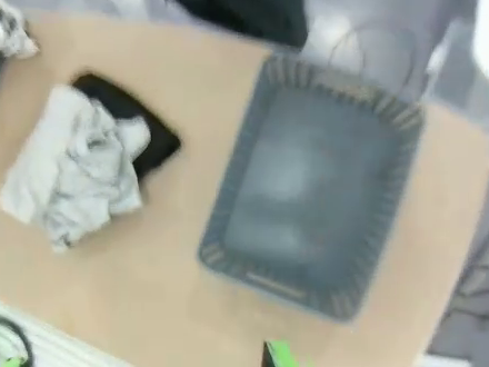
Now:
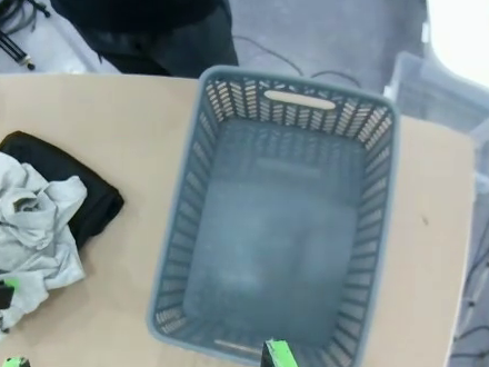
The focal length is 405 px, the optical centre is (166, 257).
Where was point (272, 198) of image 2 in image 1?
[310, 160]
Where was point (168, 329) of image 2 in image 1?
[210, 260]
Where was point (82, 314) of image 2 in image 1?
[138, 236]
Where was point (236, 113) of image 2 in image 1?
[289, 85]
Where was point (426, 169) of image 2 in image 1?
[447, 157]
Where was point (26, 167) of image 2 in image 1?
[96, 108]
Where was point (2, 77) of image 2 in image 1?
[73, 16]
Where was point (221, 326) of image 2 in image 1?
[253, 261]
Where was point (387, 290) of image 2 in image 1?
[394, 254]
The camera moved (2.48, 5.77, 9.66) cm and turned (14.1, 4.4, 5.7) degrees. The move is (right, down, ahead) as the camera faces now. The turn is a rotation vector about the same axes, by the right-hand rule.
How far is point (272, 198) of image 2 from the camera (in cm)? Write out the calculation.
In image 1: (310, 160)
Lens distortion: too large to triangulate
Depth by eye ≈ 50.7 cm
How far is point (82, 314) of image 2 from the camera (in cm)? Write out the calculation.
In image 1: (138, 236)
Lens distortion: small
Corrected for the turn = (138, 236) rotated by (-14.1, -4.4, -5.7) degrees = (109, 341)
Disparity in x = 109 − 82 = 27 px
Pixels from centre = 109 − 166 = -57 px
Depth = (focal length × move right − pixels from centre × move ahead) ÷ disparity = (405 × 2.48 − (-57) × 9.66) ÷ 27 = (1004.4 − (-550.62)) ÷ 27 = 1555.02 ÷ 27 = 57.6 cm
